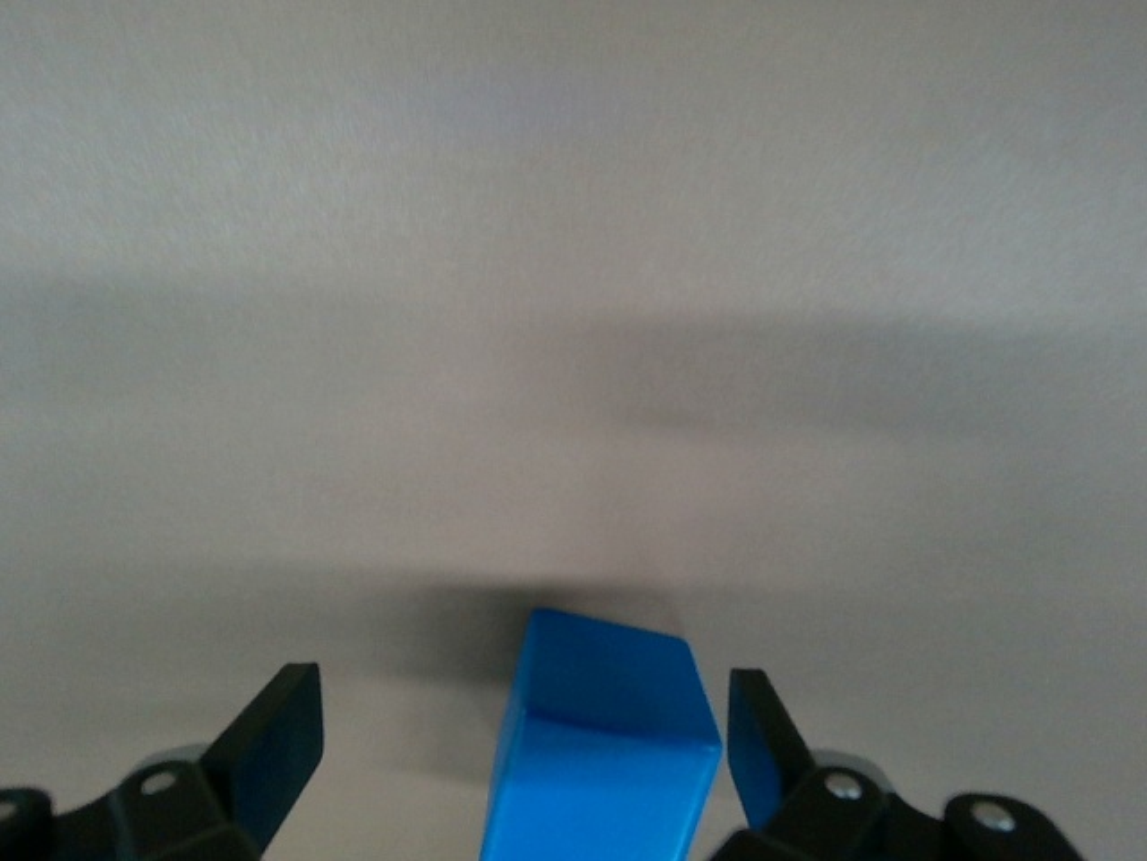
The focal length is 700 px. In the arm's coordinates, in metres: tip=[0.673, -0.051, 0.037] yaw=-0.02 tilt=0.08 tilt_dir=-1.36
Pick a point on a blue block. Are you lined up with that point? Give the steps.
Blue block: pixel (599, 743)
Where the gripper would land: (532, 678)
Offset right in the picture ≈ 0.015 m
Offset up in the picture ≈ -0.011 m
Picture right, in the arm's axes = (cos(yaw), sin(yaw)) = (cos(-0.02), sin(-0.02)) = (1.000, -0.020)
Picture up, in the arm's axes = (-sin(yaw), cos(yaw)) = (0.020, 1.000)
Move = offset right × picture right + offset up × picture up = 0.015 × (1.000, -0.020) + (-0.011) × (0.020, 1.000) = (0.015, -0.011) m
New position = tip + move = (0.673, -0.051) + (0.015, -0.011) = (0.688, -0.062) m
Distance to move = √(0.015² + (-0.011)²) = 0.019 m
Lined up (within 0.02 m)? 0.019 < 0.02, so yes
